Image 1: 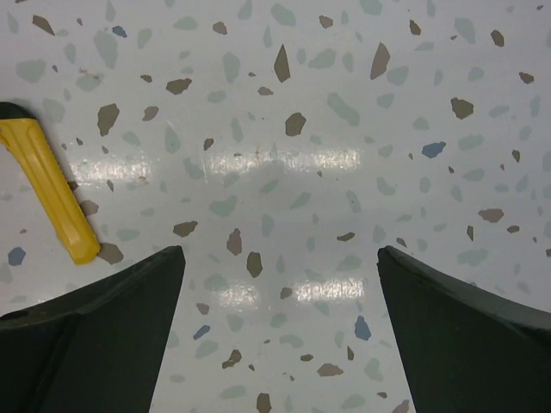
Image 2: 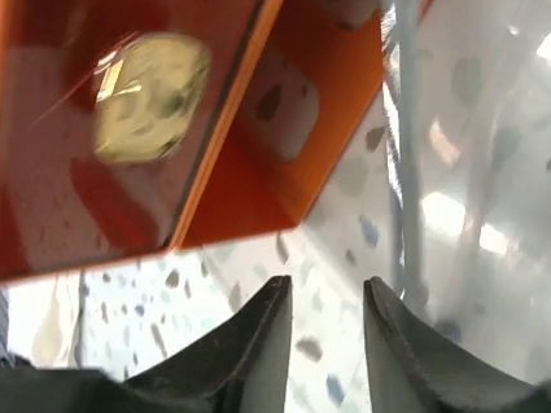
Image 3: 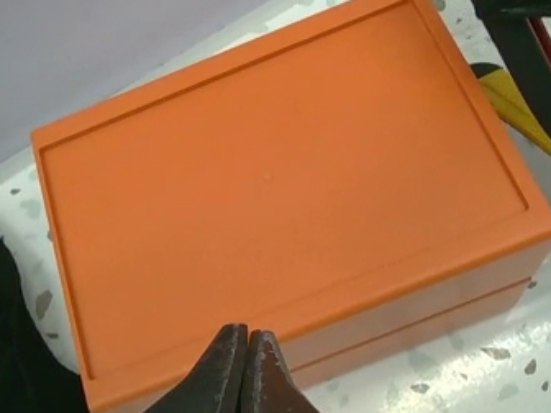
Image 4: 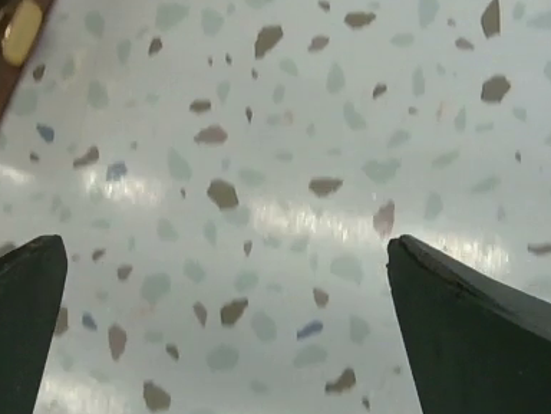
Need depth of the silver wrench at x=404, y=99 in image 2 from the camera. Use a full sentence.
The camera is separated from the silver wrench at x=404, y=99 in image 2 by 212 mm.
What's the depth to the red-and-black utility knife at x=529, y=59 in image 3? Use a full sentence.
The red-and-black utility knife at x=529, y=59 in image 3 is at a depth of 276 mm.
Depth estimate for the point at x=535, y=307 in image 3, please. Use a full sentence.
The depth of the point at x=535, y=307 in image 3 is 411 mm.
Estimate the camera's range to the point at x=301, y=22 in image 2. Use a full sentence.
The image puts the point at x=301, y=22 in image 2 at a depth of 250 mm.
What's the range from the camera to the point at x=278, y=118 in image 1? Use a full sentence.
In camera coordinates, the point at x=278, y=118 in image 1 has a depth of 257 mm.
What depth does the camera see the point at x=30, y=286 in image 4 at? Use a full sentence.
By my estimate, the point at x=30, y=286 in image 4 is 122 mm from the camera.
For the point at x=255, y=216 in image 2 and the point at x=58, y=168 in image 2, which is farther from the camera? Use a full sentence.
Checking the point at x=255, y=216 in image 2 against the point at x=58, y=168 in image 2, the farther from the camera turns out to be the point at x=255, y=216 in image 2.
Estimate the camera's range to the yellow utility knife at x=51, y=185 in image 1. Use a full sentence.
In camera coordinates, the yellow utility knife at x=51, y=185 in image 1 has a depth of 242 mm.
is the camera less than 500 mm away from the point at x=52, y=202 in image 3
yes
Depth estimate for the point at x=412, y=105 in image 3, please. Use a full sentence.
The point at x=412, y=105 in image 3 has a depth from the camera of 321 mm.
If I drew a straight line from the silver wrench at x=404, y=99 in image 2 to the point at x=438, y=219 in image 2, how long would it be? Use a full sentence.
Measured in 3D, the distance from the silver wrench at x=404, y=99 in image 2 to the point at x=438, y=219 in image 2 is 53 mm.
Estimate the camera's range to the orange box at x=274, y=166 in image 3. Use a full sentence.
Along the camera's viewing axis, the orange box at x=274, y=166 in image 3 is 323 mm out.
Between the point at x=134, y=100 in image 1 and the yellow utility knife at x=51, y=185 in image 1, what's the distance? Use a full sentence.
The point at x=134, y=100 in image 1 and the yellow utility knife at x=51, y=185 in image 1 sit about 85 mm from each other.
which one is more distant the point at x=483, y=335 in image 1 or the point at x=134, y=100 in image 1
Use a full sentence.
Between the point at x=483, y=335 in image 1 and the point at x=134, y=100 in image 1, the one lying at greater depth is the point at x=134, y=100 in image 1.
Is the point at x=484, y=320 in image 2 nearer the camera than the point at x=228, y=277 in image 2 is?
yes
